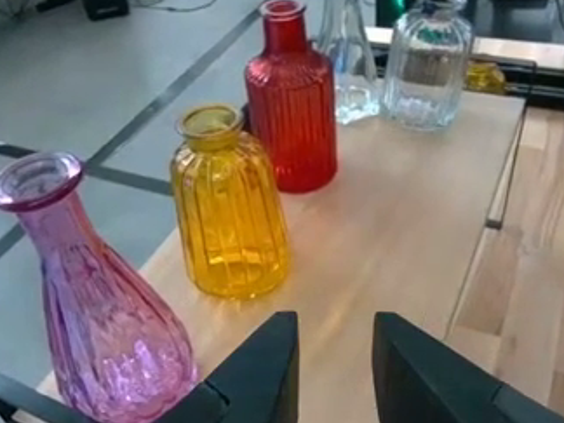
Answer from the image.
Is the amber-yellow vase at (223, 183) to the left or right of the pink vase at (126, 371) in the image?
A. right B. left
A
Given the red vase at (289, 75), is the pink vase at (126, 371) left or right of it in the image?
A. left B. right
A
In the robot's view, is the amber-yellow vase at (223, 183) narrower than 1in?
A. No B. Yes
A
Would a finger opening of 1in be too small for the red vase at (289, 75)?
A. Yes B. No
A
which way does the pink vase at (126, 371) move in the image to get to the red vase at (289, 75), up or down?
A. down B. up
B
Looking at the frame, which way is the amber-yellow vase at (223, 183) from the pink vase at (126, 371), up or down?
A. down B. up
B
